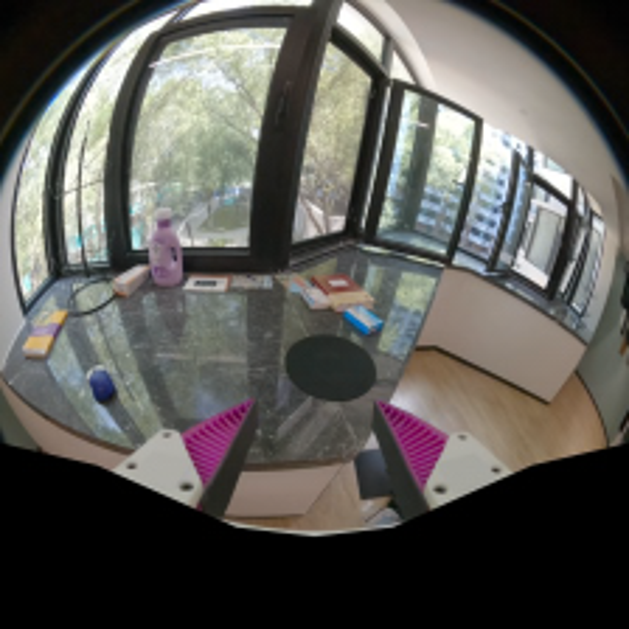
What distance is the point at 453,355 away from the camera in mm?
2081

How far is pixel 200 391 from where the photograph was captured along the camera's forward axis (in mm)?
444

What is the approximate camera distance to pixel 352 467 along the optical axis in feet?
3.728

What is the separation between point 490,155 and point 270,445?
209.2 centimetres

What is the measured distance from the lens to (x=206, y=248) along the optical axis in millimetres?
858

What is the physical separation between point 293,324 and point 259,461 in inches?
16.09

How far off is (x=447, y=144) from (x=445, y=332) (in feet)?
5.268

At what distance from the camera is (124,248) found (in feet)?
2.413

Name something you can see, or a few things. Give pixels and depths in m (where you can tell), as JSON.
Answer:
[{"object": "glass table", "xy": [240, 338]}, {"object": "pink bottle", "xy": [167, 254], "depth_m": 0.702}]

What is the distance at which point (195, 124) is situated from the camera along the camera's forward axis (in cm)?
58.7

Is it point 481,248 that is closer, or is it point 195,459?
point 195,459

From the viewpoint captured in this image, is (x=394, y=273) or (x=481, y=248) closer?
(x=394, y=273)

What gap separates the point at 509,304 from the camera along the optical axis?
5.262ft

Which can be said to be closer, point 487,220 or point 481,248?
point 487,220

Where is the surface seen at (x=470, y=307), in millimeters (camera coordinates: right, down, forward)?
(1342, -54, 1818)

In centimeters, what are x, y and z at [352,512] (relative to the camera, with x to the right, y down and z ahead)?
(18.5, 98.3, 89.8)

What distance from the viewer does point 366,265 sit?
1.204 m

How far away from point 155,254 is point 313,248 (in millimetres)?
742
